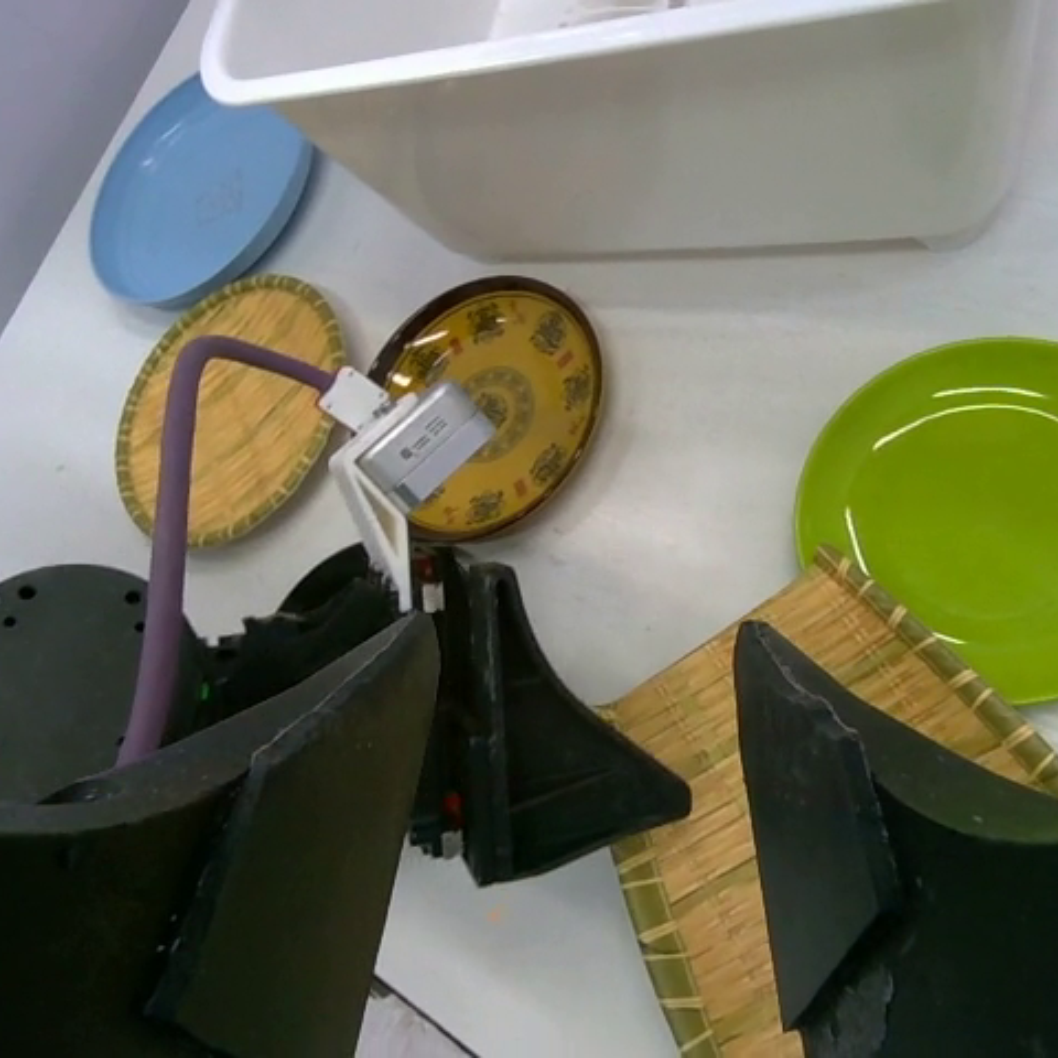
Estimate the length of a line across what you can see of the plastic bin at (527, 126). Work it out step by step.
Real size ≈ 29.5 cm
Edges: (303, 128), (1019, 128)
Apparent size = 1019 - 303 = 716 px
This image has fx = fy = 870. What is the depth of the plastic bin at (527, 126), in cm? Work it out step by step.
Distance from the camera = focal length · real size / apparent size = 870 · 29.5 / 716 = 35.8 cm
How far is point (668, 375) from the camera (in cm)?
42.8
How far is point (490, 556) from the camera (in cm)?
44.0
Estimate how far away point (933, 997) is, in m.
0.063
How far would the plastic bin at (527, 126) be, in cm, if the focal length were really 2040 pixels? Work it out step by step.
Distance from the camera = focal length · real size / apparent size = 2040 · 29.5 / 716 = 84.1 cm
